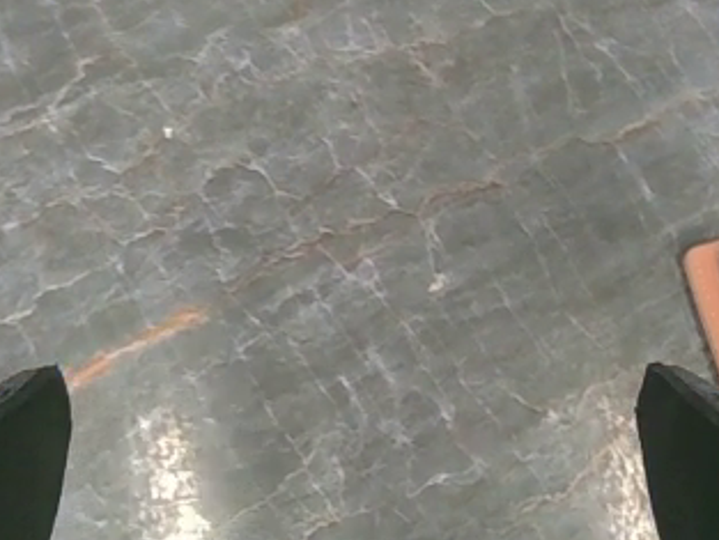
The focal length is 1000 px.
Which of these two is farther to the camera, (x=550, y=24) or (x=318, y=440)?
(x=550, y=24)

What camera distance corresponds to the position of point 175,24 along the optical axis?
35.1 cm

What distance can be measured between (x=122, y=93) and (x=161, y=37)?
0.079 feet

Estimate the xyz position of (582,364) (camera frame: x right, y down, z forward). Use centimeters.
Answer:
(7.6, 3.2, 33.8)

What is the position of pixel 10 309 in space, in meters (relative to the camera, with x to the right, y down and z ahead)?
(-0.117, 0.013, 0.334)

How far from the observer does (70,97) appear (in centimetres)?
34.6

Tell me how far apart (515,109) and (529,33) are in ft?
0.094

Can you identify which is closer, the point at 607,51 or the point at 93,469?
the point at 93,469

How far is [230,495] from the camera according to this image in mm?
328

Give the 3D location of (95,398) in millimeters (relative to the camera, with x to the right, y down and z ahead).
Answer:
(-88, 43, 331)

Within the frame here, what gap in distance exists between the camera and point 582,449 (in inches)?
13.13

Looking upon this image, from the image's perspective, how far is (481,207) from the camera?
0.345 metres

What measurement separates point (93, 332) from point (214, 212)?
5.7 centimetres

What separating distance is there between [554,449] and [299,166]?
0.424 ft

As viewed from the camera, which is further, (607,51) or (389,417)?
(607,51)

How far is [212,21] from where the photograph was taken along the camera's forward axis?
352mm

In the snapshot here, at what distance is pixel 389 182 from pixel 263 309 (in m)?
0.061

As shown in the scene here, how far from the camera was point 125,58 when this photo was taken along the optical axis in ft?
1.143

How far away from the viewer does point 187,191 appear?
342 millimetres

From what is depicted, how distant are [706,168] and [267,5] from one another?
0.165 m

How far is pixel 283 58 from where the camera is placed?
0.350 metres
